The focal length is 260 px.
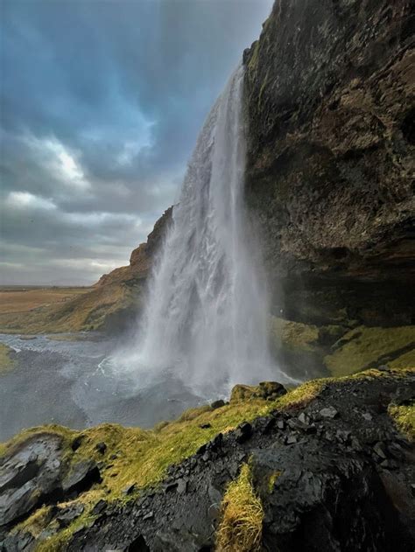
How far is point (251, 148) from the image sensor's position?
1786 cm

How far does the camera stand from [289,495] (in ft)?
12.0

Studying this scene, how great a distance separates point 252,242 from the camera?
2116 cm

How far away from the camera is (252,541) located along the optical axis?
3211mm

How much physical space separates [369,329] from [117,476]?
52.3ft

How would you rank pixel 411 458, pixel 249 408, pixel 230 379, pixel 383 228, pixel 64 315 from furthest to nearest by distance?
pixel 64 315, pixel 230 379, pixel 383 228, pixel 249 408, pixel 411 458

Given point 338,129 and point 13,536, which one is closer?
point 13,536

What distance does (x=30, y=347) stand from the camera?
31562 millimetres

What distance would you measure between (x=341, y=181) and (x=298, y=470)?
12.8 metres

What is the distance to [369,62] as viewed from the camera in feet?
31.5

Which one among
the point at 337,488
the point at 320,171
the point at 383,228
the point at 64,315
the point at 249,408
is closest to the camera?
the point at 337,488

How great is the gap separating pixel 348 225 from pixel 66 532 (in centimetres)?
1462

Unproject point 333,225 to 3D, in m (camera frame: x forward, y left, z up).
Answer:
(13.92, -6.73, 2.72)

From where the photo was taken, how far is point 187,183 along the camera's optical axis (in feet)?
91.7

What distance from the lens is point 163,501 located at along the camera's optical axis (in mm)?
4570

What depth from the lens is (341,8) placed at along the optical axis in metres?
10.3

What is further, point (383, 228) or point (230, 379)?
point (230, 379)

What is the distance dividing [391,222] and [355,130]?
13.7 feet

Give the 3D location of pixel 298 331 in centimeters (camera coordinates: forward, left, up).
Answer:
(1958, -690, -422)

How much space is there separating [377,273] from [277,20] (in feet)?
48.8

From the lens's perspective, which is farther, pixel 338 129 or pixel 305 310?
pixel 305 310

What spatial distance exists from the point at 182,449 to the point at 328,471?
10.9 ft

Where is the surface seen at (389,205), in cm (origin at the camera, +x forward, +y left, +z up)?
(1095, -766, 299)
